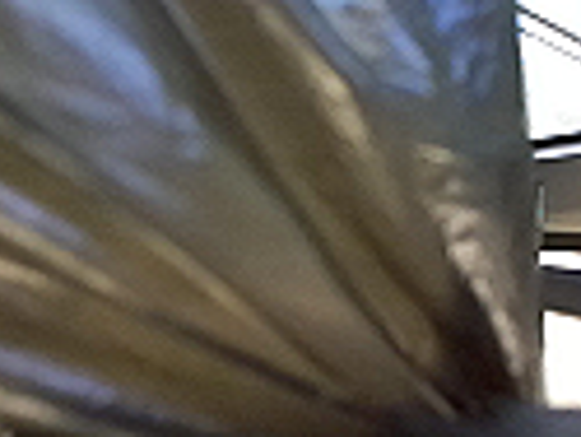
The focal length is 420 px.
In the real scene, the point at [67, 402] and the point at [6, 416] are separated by 13 mm, point to point.
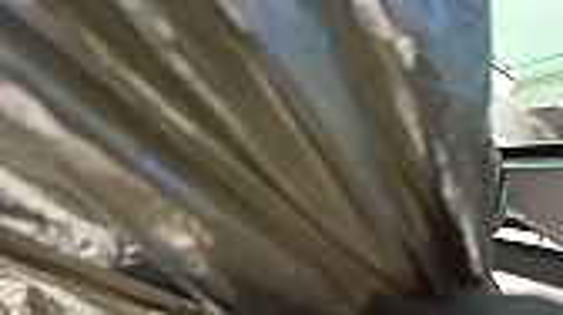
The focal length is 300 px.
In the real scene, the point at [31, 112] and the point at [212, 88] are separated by 49 mm, point to point.
